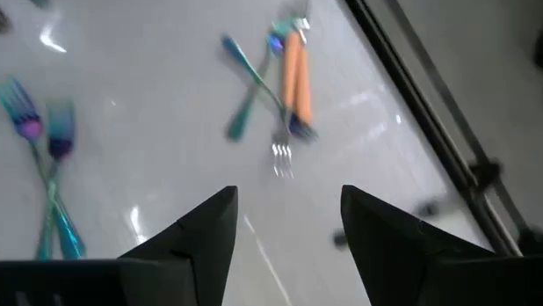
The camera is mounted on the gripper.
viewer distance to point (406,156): 421 mm
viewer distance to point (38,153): 300 mm
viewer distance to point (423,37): 1659 mm
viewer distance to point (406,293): 70 mm
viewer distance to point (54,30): 330 mm
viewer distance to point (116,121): 328 mm
